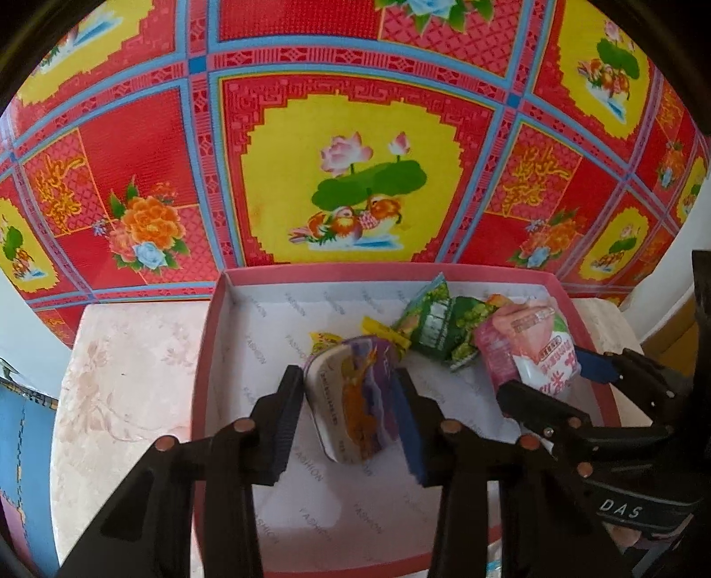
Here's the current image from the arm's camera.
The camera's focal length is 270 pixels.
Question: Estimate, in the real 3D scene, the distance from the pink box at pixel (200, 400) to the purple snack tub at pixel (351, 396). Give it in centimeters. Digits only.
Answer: 7.4

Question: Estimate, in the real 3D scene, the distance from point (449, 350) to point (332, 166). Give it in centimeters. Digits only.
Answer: 12.2

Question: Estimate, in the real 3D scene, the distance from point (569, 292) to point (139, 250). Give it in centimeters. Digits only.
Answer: 40.8

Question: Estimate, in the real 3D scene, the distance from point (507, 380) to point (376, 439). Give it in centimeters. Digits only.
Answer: 7.4

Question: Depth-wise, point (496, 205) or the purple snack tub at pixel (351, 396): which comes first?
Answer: purple snack tub at pixel (351, 396)

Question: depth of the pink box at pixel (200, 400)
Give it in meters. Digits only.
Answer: 0.114

